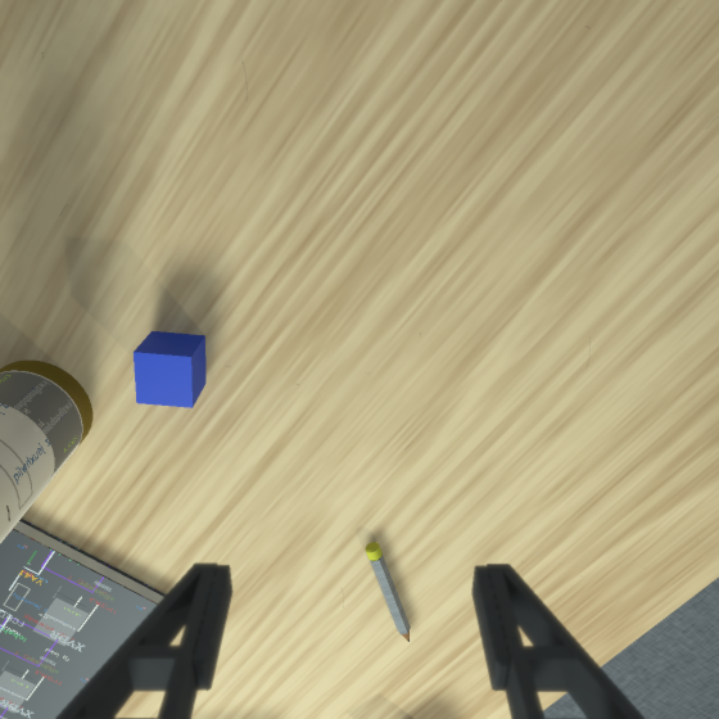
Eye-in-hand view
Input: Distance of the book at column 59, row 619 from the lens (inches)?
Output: 17.2 in
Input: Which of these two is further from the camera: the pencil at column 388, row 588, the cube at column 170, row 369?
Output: the pencil
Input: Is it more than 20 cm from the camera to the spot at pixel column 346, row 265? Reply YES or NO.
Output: YES
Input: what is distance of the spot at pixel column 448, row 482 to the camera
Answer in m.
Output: 0.398 m
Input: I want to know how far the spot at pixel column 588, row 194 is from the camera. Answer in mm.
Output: 325 mm
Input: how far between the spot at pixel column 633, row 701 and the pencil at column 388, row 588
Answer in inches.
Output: 57.5 in
